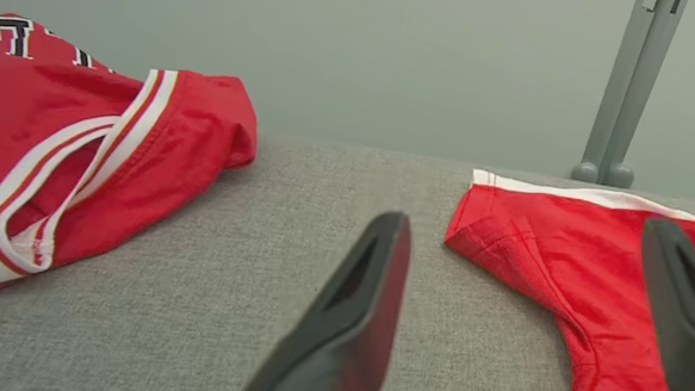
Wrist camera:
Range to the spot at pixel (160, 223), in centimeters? about 33.0 cm
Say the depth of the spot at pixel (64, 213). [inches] about 12.0 in
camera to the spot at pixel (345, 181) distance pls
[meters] about 0.388 m
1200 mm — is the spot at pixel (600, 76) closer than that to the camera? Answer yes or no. yes
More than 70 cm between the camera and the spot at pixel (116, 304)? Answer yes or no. no
